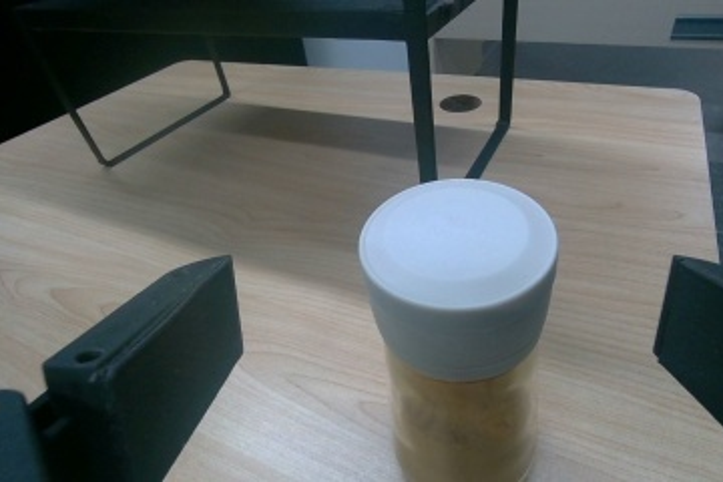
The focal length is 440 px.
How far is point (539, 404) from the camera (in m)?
0.284
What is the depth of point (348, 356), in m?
0.327
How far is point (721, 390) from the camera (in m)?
0.078
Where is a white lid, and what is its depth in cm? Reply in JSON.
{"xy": [458, 239], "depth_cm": 16.9}
